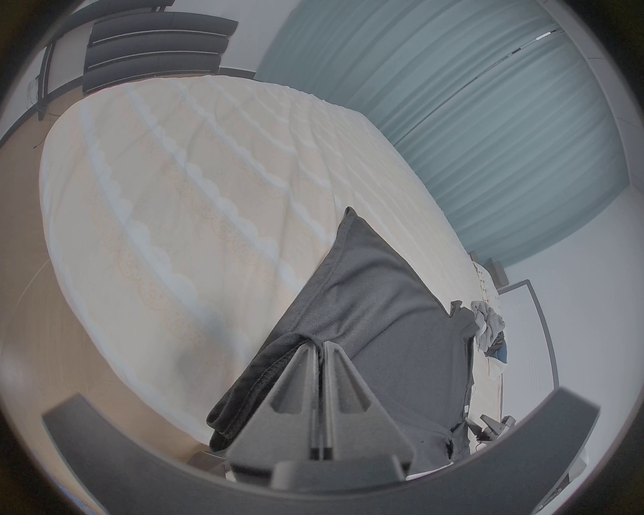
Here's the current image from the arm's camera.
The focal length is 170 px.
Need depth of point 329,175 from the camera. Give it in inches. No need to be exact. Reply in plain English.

Measured from the camera, point 329,175 is 11 in away.

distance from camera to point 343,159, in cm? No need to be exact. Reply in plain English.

The distance from the camera to point 343,159 is 36 cm.

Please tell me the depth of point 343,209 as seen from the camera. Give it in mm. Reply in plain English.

Point 343,209 appears at a camera distance of 266 mm.

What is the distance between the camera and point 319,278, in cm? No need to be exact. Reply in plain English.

In this image, the depth of point 319,278 is roughly 18 cm.

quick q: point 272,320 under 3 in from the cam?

no

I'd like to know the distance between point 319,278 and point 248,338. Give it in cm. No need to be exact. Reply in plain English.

A string stretched from point 319,278 to point 248,338 would measure 9 cm.

